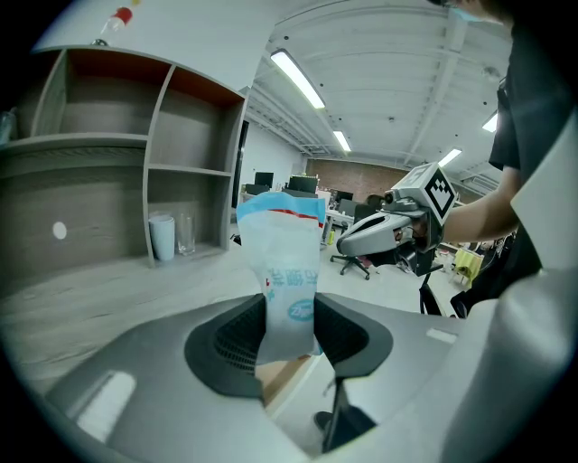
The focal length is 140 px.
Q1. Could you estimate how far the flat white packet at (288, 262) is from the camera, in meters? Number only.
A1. 0.097

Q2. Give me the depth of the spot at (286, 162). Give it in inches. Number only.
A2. 182.7

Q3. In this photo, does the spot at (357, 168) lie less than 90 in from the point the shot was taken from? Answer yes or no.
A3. No.

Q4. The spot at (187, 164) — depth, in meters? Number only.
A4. 0.380

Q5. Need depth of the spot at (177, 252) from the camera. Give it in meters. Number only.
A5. 0.382

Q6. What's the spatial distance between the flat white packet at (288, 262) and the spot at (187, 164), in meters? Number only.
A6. 0.514

